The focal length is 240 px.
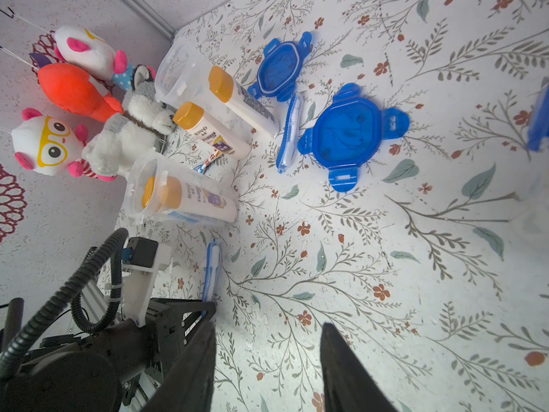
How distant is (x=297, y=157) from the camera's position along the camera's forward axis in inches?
13.03

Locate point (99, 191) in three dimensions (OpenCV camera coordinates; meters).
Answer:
(-0.513, -0.040, 0.673)

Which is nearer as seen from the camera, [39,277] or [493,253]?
[493,253]

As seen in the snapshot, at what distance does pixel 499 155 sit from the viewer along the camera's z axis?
0.685ft

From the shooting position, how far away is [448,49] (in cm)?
25.0

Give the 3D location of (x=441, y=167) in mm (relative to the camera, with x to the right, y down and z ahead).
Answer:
(160, -35, 232)

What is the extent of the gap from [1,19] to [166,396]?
808 mm

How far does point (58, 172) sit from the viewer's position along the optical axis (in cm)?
52.3

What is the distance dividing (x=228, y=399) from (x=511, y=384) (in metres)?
0.292

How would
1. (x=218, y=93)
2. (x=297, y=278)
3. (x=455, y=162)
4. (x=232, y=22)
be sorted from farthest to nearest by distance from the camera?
(x=232, y=22) → (x=297, y=278) → (x=218, y=93) → (x=455, y=162)

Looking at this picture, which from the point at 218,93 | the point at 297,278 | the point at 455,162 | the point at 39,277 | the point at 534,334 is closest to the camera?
the point at 534,334

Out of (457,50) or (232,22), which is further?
(232,22)

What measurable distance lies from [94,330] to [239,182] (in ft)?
0.822

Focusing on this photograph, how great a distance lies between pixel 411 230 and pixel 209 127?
0.880ft

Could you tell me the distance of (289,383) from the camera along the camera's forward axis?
0.271 m

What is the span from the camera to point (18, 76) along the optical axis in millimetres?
507

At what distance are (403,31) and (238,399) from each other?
0.469m

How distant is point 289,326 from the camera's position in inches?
11.21

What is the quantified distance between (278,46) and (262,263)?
335 millimetres

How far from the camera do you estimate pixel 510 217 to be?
7.73 inches

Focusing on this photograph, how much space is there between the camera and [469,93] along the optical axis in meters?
0.231

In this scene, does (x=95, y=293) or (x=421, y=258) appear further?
(x=95, y=293)

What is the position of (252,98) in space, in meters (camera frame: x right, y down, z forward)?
(-0.030, -0.132, 0.309)
